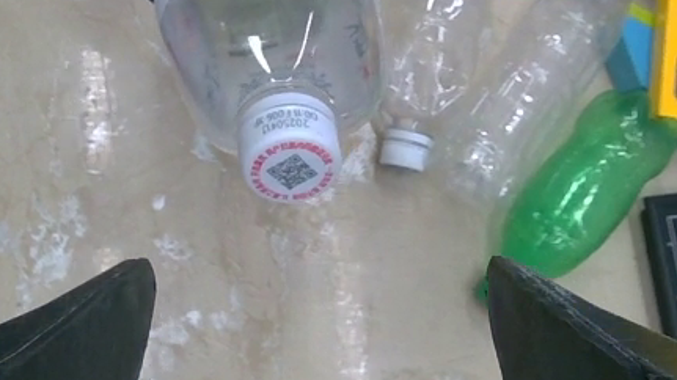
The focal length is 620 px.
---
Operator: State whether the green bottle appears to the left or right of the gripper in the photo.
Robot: right
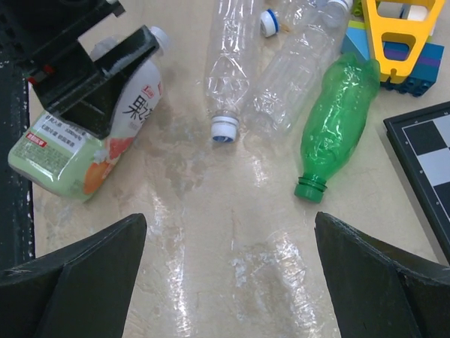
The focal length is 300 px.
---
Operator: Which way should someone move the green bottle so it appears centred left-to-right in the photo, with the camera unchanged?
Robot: left
